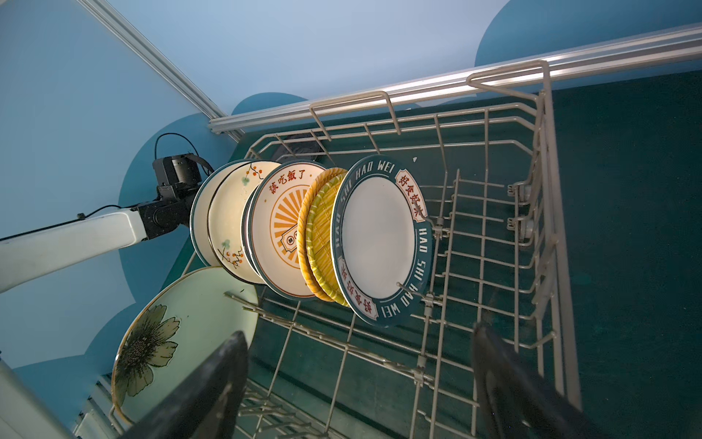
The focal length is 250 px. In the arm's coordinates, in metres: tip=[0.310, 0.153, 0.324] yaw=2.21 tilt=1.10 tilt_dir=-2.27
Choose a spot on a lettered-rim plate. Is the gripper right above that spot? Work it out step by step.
Lettered-rim plate: pixel (376, 243)
Where the gripper would land: (444, 363)
Error right in the image ~ -0.051 m
Error up in the image ~ 0.125 m
Image right, in the arm's axes = (cos(yaw), sin(yaw)) = (cos(2.21), sin(2.21)) = (-0.597, 0.803)
Image up, in the arm's axes = (-sin(yaw), cos(yaw)) = (-0.803, -0.597)
Move = error right * image right + error up * image up = -0.051 * (-0.597, 0.803) + 0.125 * (-0.803, -0.597) = (-0.070, -0.116) m
Goal = tip + move = (0.310, 0.153) + (-0.070, -0.116) = (0.240, 0.037) m
Distance to move = sqrt((-0.070)**2 + (-0.116)**2) = 0.135 m
Lined up (within 0.02 m)? 0.135 >= 0.02, so no
